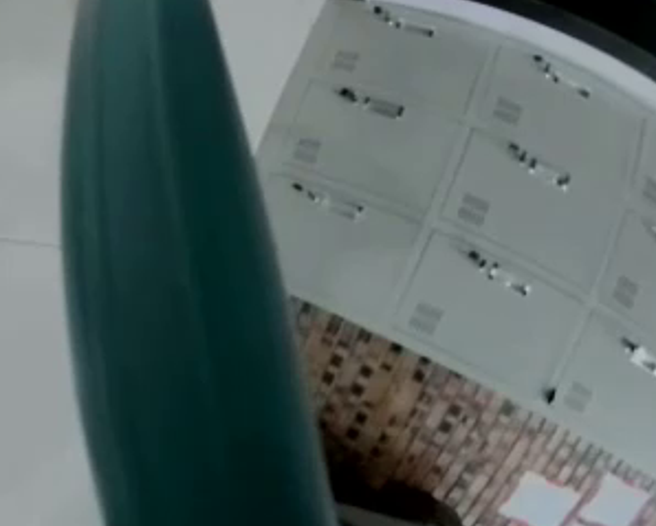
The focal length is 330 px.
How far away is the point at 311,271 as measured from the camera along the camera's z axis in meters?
0.785

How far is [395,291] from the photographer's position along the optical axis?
0.751 m

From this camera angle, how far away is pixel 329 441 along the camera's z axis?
3.617 feet

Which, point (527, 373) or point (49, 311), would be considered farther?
point (527, 373)

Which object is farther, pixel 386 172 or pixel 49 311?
pixel 386 172

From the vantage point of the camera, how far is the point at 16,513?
0.332 metres

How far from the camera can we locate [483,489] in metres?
0.985

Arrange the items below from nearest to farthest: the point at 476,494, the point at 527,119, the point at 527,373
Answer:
the point at 527,373
the point at 527,119
the point at 476,494

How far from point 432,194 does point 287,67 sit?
0.481 meters

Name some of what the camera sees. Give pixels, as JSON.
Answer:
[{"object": "teal pole", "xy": [186, 258]}]

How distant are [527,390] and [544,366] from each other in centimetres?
6.7

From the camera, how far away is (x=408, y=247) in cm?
75.9

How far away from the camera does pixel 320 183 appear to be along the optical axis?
0.810m

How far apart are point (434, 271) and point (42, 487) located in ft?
3.108

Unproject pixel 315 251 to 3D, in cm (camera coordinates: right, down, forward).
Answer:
(-2.8, -2.6, 79.0)

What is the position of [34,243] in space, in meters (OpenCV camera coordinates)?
(-0.391, -0.050, 0.354)

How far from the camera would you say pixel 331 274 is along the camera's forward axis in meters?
0.778

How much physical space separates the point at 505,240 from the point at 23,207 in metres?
0.869
